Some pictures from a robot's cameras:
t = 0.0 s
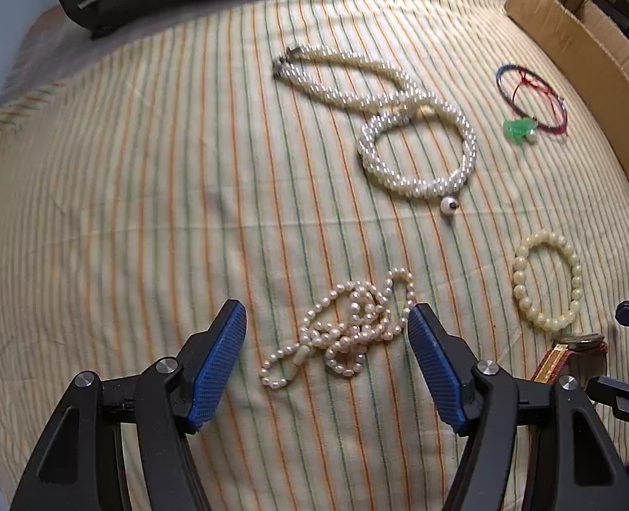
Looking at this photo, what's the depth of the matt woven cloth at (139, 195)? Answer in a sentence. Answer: The depth of the matt woven cloth at (139, 195) is 143 mm.
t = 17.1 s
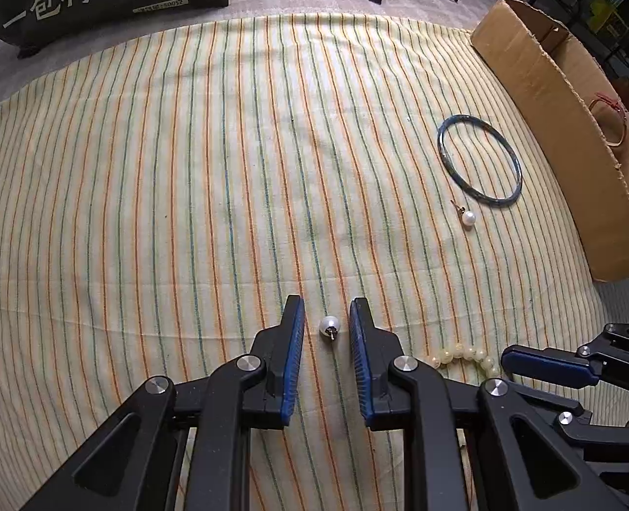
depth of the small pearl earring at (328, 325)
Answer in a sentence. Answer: The small pearl earring at (328, 325) sits 128 mm from the camera.
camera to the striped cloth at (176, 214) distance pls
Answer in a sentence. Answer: Looking through the camera, the striped cloth at (176, 214) is about 130 mm away.
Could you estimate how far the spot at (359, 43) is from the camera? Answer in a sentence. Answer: The distance between the camera and the spot at (359, 43) comes out to 173 mm.
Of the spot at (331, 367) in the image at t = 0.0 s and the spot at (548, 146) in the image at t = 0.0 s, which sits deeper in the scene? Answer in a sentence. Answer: Comparing how far the spot at (331, 367) in the image at t = 0.0 s and the spot at (548, 146) in the image at t = 0.0 s are from the camera, the farther is the spot at (548, 146) in the image at t = 0.0 s.
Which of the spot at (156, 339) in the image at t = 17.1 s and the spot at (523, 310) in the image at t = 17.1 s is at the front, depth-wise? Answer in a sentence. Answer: Looking at the spot at (156, 339) in the image at t = 17.1 s and the spot at (523, 310) in the image at t = 17.1 s, the camera sits closer to the spot at (156, 339) in the image at t = 17.1 s.
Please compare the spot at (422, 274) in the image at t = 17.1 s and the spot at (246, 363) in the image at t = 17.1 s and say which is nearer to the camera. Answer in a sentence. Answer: Weighing the spot at (422, 274) in the image at t = 17.1 s against the spot at (246, 363) in the image at t = 17.1 s for camera distance, the nearer is the spot at (246, 363) in the image at t = 17.1 s.
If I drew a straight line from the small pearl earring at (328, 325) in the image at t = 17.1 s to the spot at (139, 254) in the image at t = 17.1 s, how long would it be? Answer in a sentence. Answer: The direct distance between the small pearl earring at (328, 325) in the image at t = 17.1 s and the spot at (139, 254) in the image at t = 17.1 s works out to 92 mm.
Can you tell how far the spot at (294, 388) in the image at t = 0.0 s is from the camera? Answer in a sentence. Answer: The spot at (294, 388) in the image at t = 0.0 s has a depth from the camera of 127 mm.
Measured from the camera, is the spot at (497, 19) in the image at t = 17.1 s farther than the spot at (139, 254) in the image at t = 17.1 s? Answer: Yes
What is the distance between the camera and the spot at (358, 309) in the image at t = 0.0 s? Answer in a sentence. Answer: The spot at (358, 309) in the image at t = 0.0 s sits 134 mm from the camera.
